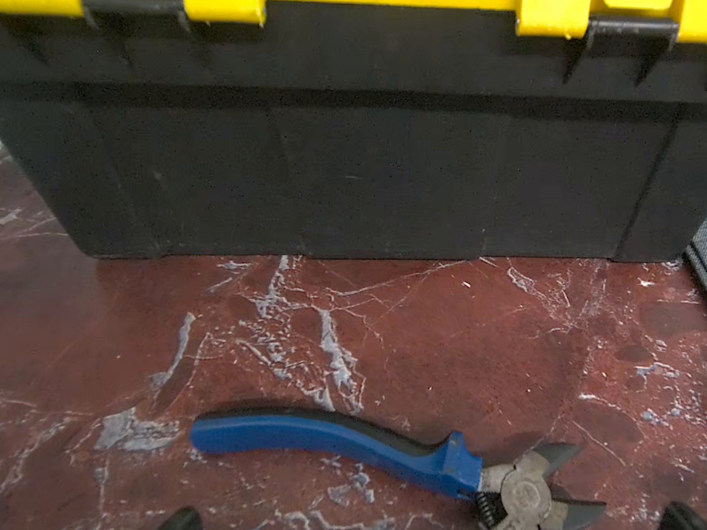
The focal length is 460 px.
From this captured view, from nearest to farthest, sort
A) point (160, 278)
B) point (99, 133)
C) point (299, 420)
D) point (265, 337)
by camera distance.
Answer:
1. point (299, 420)
2. point (99, 133)
3. point (265, 337)
4. point (160, 278)

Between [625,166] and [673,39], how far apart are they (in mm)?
66

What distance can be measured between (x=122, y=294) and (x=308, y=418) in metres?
0.128

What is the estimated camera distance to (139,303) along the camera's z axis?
24.8cm

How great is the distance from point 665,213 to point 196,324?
0.778ft

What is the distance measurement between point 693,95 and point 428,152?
0.103 metres

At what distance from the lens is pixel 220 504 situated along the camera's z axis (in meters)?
0.181

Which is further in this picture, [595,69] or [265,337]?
[265,337]

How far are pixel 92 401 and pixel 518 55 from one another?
0.213 metres

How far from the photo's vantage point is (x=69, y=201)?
0.232 metres

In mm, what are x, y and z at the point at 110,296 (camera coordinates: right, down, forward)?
(-118, 15, 252)

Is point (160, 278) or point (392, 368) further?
point (160, 278)

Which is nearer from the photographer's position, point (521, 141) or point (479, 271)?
point (521, 141)

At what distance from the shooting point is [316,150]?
19.8cm

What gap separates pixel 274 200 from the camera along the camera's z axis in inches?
8.80

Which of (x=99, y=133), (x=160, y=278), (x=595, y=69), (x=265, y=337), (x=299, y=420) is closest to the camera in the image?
(x=595, y=69)

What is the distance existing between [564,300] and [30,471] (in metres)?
0.241

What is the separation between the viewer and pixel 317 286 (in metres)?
0.247

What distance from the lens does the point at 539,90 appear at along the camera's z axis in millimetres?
157

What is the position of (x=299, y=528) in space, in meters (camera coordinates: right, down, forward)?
(-0.018, 0.090, 0.172)

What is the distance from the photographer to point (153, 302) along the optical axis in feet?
0.811

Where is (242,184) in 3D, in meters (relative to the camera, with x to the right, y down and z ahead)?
(-0.048, -0.034, 0.217)

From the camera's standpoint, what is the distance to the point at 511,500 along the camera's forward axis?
15.3 centimetres
